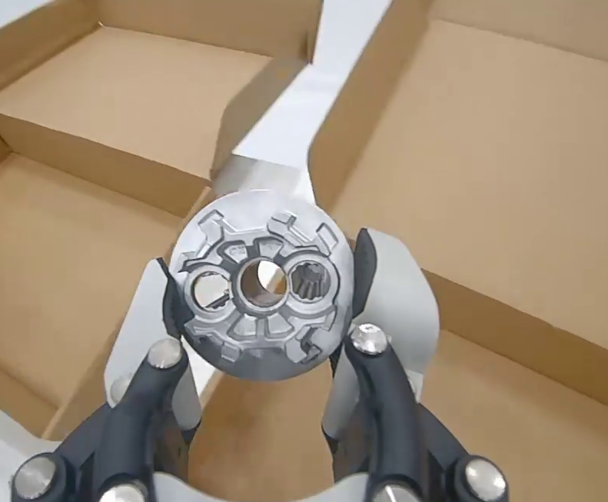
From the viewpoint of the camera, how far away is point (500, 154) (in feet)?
0.839

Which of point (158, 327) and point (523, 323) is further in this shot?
point (523, 323)

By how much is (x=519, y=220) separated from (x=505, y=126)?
0.227ft

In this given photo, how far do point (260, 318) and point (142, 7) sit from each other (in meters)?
0.471

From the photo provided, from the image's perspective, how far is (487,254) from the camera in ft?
0.784

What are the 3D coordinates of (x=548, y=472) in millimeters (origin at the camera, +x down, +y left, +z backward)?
(144, -158, -246)

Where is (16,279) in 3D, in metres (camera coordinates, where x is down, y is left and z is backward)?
(0.029, 0.272, -0.337)

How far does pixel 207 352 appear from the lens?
0.107m

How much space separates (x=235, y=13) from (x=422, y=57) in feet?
0.714

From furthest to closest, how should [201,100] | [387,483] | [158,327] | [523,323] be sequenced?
[201,100] > [523,323] > [158,327] > [387,483]

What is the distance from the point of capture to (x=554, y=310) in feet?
0.734

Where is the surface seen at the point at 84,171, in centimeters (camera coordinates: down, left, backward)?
(-7.8, 22.3, -36.4)

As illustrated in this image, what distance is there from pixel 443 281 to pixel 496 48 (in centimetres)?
18.2

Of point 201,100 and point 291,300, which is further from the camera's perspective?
point 201,100

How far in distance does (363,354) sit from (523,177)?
0.222m

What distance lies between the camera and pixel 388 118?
0.275 meters

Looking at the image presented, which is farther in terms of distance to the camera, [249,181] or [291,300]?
[249,181]

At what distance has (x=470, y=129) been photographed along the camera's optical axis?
0.264 m

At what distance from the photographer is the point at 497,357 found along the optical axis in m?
0.276

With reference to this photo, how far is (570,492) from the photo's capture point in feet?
0.789

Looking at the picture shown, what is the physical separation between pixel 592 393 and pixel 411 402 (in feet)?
0.845

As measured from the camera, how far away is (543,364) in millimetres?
259

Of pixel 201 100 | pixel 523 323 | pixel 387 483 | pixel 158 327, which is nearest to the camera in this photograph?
pixel 387 483
